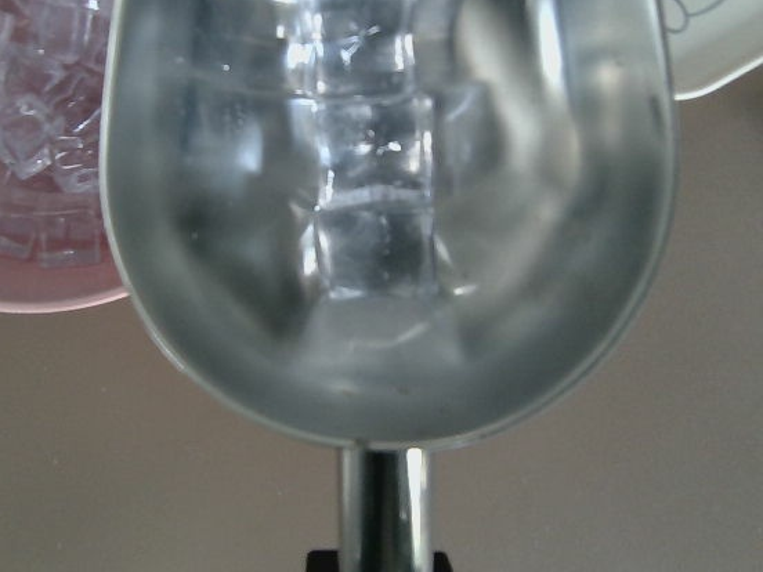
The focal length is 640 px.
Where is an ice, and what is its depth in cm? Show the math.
Pixel: (350, 47)
Opposite edges: (289, 34), (411, 34)
Span in the image = 411 − 289 = 122 px
Real span ≈ 2.5 cm
Depth = focal length × real span / span in the image = 640 × 2.5 / 122 = 13.1 cm
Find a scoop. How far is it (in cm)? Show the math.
Pixel: (390, 174)
Opposite edges: (111, 239), (664, 239)
Span in the image = 664 − 111 = 553 px
Real span ≈ 10.5 cm
Depth = focal length × real span / span in the image = 640 × 10.5 / 553 = 12.2 cm
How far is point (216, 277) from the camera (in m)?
0.125
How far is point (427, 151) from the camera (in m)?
0.128
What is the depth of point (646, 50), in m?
0.125
